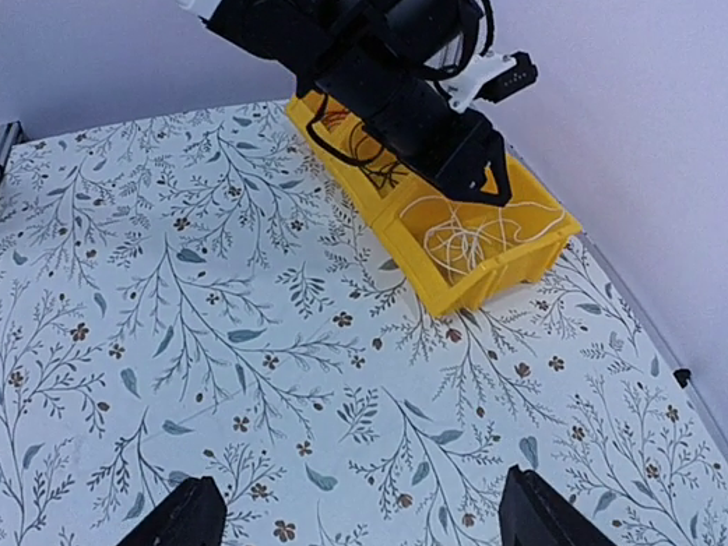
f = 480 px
The spot at pixel 688,462 and the spot at pixel 683,292 differ in depth, and the closer of them is the spot at pixel 688,462.
The floral table near 113,344 and the spot at pixel 688,240 sit about 59 cm from each other.
The z-distance from the camera to the floral table near 113,344 is 39 cm.
The distance between the lens and the spot at pixel 676,46 is 39 cm.
The spot at pixel 13,450 lies at roughly 30 cm from the camera.
From the spot at pixel 13,450 to the spot at pixel 688,462 it is 62 cm.
The camera is separated from the spot at pixel 688,240 by 44 cm.
